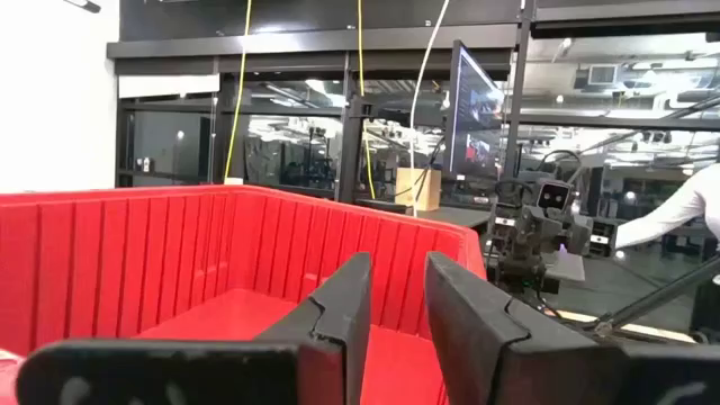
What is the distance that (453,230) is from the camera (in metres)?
0.600

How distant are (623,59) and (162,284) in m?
4.135

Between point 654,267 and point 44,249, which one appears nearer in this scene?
point 44,249

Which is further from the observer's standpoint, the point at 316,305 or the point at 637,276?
the point at 637,276

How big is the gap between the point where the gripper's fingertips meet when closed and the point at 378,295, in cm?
55.3

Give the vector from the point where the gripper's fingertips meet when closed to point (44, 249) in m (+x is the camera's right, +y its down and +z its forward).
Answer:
(-0.334, 0.024, 0.256)

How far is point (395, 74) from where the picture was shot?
3744 mm

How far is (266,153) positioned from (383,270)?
168.19 inches

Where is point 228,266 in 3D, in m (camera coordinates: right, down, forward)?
(-0.252, 0.112, 0.682)

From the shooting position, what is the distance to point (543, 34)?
10.129 feet

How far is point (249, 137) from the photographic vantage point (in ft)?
15.465

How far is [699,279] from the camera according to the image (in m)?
0.608

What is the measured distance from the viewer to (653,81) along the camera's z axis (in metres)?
3.239

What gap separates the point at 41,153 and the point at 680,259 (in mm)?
6567

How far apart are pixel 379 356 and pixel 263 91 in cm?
453.6

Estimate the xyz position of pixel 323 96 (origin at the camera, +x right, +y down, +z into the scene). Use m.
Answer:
(-0.468, -1.305, 4.303)

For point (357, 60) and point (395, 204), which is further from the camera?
point (357, 60)

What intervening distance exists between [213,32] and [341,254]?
15.728 ft

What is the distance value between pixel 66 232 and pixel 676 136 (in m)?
4.238

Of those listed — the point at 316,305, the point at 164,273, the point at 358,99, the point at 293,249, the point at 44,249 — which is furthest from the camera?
the point at 358,99

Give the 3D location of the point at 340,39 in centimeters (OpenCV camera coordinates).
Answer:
(-24.0, -175.8, 382.6)

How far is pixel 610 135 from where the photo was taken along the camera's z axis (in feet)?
10.928

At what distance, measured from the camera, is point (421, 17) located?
137.79 inches

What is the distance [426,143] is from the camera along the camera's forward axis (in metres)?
3.796

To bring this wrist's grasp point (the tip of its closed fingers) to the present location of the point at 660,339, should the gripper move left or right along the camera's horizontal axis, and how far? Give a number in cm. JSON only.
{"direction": "right", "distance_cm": 56.3}

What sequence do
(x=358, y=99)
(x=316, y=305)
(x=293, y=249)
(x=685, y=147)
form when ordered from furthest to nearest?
(x=685, y=147) → (x=358, y=99) → (x=293, y=249) → (x=316, y=305)

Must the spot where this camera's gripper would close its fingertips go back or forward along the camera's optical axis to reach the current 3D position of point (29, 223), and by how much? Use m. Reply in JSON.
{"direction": "forward", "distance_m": 0.240}
